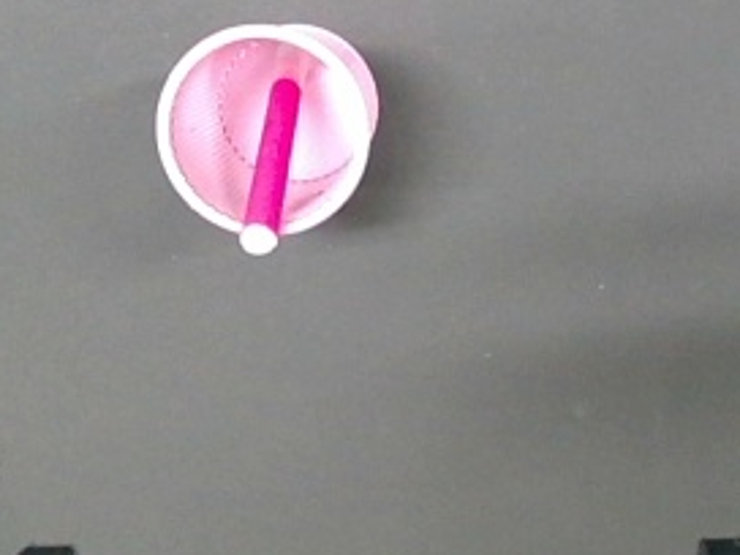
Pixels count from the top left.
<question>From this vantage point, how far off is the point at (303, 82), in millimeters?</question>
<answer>approx. 526mm</answer>
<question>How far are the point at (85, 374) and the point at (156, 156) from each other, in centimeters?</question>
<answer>approx. 12.7cm</answer>
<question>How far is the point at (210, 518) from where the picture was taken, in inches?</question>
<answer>approx. 23.8in</answer>
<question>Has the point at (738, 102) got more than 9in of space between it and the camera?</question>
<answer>yep</answer>
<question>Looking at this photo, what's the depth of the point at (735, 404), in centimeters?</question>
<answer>approx. 56.2cm</answer>
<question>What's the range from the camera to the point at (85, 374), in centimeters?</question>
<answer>approx. 58.8cm</answer>
